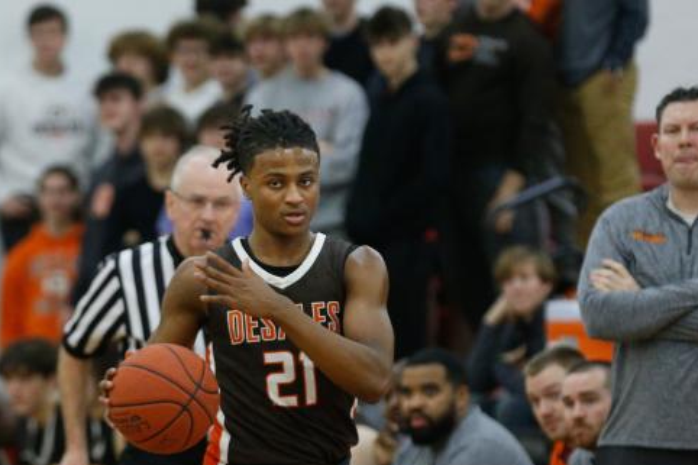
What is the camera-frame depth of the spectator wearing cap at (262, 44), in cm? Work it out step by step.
Edges: (259, 16), (268, 78)
True size parallel to the image plane ≈ 32.6 cm
Size in the image = √((268 − 259)² + (78 − 16)²) = 63 px
Focal length ≈ 4020 px
Depth = focal length × true size / size in the image = 4020 × 32.6 / 63 = 2080.2 cm
